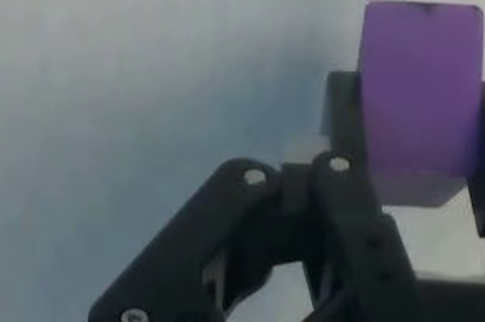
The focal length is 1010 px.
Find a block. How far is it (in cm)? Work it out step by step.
Pixel: (421, 105)
Edge pixels: (361, 104), (480, 104)
Apparent size = 480 - 361 = 119 px
True size ≈ 2.4 cm
Distance from the camera = focal length × true size / apparent size = 1010 × 2.4 / 119 = 20.4 cm
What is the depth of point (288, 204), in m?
0.185
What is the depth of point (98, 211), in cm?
35.4
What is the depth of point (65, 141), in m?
0.339
